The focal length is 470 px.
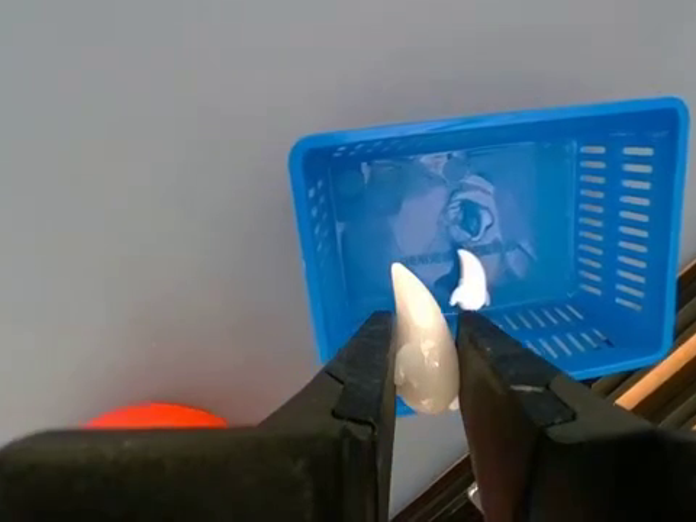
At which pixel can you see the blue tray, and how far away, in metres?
[490, 218], 0.231 metres

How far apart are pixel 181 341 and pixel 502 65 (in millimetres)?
198

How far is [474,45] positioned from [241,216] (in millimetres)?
131

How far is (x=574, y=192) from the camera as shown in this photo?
23.1 cm

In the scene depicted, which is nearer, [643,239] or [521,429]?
[521,429]

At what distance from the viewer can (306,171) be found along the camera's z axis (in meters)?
0.169

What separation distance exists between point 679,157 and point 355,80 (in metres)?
0.135

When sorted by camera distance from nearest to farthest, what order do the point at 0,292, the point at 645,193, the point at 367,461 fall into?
the point at 367,461
the point at 645,193
the point at 0,292

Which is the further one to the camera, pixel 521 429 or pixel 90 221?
pixel 90 221

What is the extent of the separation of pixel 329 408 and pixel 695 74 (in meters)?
0.263

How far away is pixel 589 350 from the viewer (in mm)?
208

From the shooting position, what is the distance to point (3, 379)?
0.737 ft

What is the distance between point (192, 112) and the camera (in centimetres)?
20.4

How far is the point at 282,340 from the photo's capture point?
0.235 meters

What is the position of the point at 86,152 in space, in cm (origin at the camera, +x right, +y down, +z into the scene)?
(-10.9, -4.5, 20.4)

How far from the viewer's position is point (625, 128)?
19.2 centimetres

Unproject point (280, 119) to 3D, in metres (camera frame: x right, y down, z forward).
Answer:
(-0.029, -0.062, 0.209)

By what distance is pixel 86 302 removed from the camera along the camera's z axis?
0.220 meters
